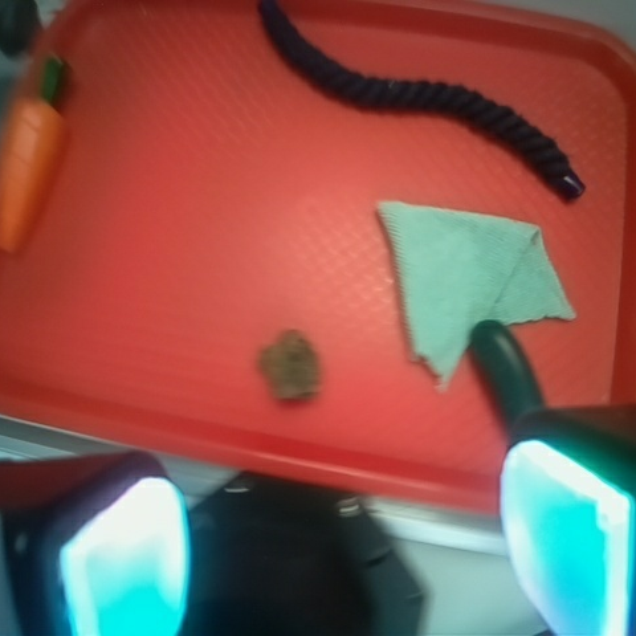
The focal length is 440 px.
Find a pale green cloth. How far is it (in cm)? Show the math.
Pixel: (469, 268)
Opposite edges: (402, 298), (542, 240)
Size in pixels = √((542 - 402)² + (298 - 240)²) = 152 px
Actual size ≈ 8.9 cm
Distance from the camera = focal length · actual size / size in pixels = 440 · 8.9 / 152 = 25.8 cm
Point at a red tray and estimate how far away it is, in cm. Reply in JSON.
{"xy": [207, 224], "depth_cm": 25.8}
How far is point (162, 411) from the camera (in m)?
0.245
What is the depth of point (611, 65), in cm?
26.9
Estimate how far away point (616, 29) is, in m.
0.269
